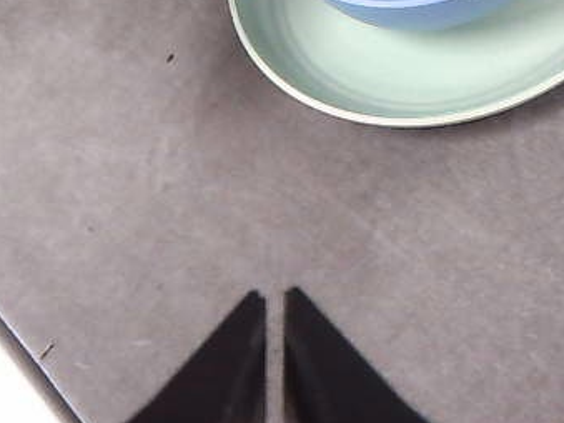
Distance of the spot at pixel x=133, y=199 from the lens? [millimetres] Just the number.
368
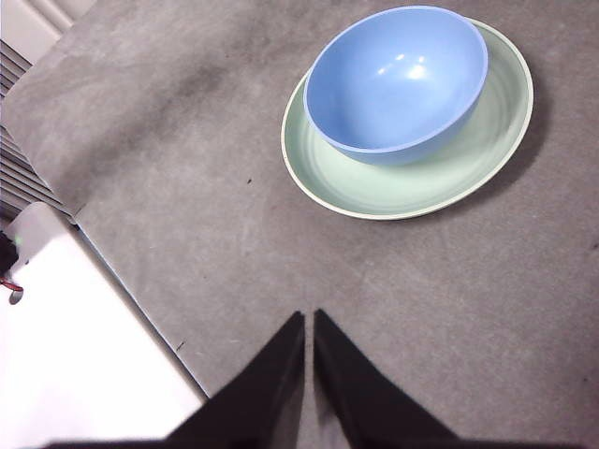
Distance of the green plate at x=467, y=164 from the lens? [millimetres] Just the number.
319
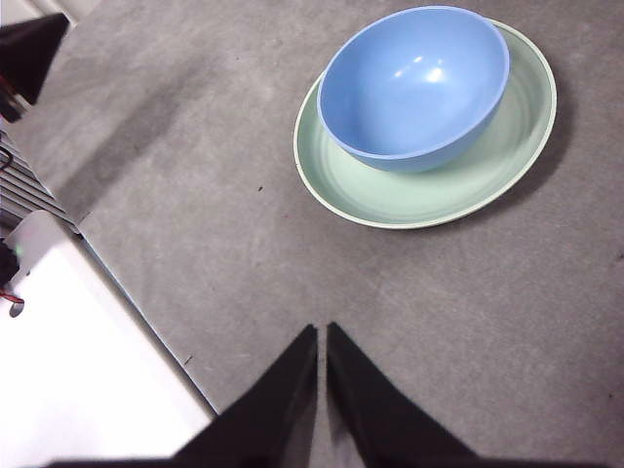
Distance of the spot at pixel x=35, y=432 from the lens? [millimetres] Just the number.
374
